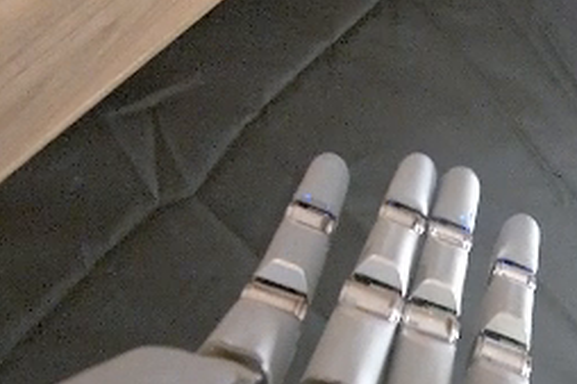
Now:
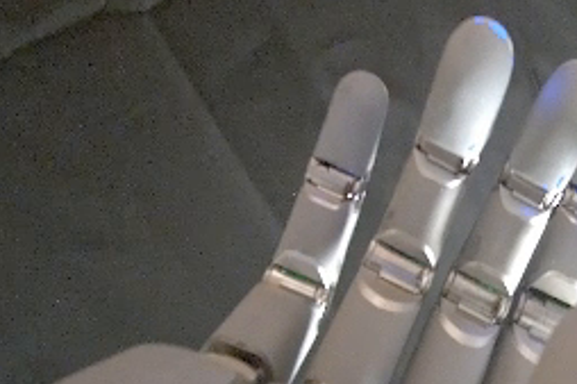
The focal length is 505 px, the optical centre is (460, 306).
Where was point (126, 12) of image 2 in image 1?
[177, 201]
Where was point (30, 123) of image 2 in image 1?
[116, 318]
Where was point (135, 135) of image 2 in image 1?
[202, 298]
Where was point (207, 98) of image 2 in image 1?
[255, 246]
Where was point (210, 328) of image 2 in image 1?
out of view
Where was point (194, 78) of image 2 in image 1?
[241, 234]
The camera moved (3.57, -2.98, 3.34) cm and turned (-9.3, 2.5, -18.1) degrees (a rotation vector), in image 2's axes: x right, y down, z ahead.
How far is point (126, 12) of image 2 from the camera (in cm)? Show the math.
Same point in image 1: (177, 201)
Lens distortion: small, but non-square pixels can throw off triangulation
Estimated depth ≈ 40.9 cm
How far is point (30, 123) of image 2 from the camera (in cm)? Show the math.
Same point in image 1: (116, 318)
Lens distortion: small, but non-square pixels can throw off triangulation
Estimated depth ≈ 42.4 cm
